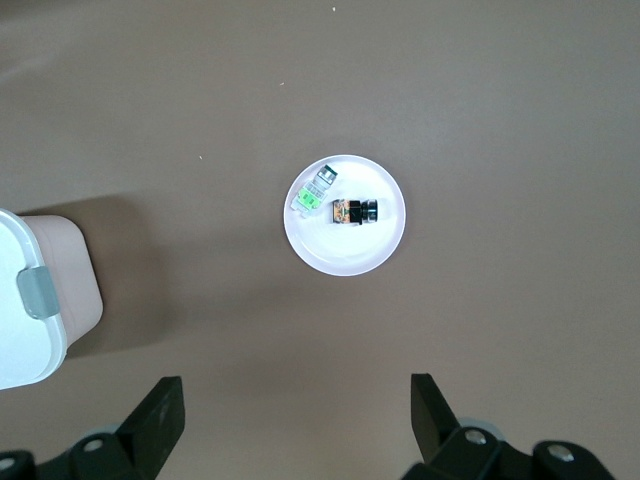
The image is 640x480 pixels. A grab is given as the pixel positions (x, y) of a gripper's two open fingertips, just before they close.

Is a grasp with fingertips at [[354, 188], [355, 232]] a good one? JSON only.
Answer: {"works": true}

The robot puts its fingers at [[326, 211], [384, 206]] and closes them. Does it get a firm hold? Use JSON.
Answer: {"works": true}

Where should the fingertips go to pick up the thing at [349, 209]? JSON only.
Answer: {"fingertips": [[355, 192], [355, 229]]}

